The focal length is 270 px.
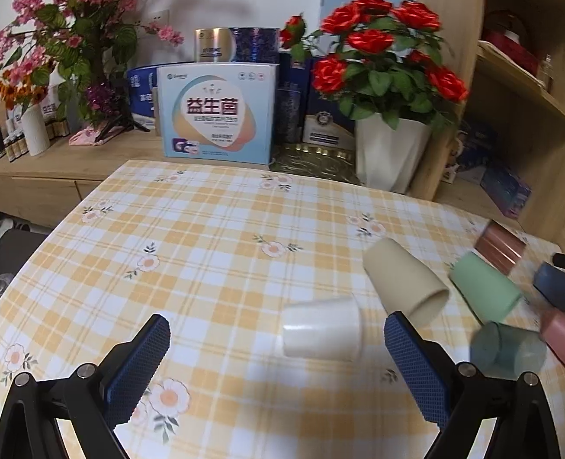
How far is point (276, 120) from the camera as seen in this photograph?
2.194 ft

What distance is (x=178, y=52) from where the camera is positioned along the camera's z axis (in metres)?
0.698

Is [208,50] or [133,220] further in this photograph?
[208,50]

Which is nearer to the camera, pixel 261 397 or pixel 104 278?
pixel 261 397

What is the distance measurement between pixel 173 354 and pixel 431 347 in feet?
0.759

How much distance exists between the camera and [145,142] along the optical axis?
0.707 meters

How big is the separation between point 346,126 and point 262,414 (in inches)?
28.32

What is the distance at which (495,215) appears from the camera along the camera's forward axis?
0.586 meters

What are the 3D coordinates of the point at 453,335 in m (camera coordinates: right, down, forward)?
(0.217, 0.131, 0.266)

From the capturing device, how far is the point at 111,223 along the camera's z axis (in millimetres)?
363

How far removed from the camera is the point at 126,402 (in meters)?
0.062

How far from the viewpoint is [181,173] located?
504 millimetres

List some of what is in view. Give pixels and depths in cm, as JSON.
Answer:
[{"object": "checkered desk", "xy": [200, 228], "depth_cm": 37.8}, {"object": "white plastic cup", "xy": [321, 328], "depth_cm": 21.2}]

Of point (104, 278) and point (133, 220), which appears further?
point (133, 220)

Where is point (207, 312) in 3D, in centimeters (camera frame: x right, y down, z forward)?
(-8.1, 9.0, 26.9)

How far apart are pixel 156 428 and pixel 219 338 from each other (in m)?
0.114

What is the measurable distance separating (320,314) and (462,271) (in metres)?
0.236

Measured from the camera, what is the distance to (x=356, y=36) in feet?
1.018
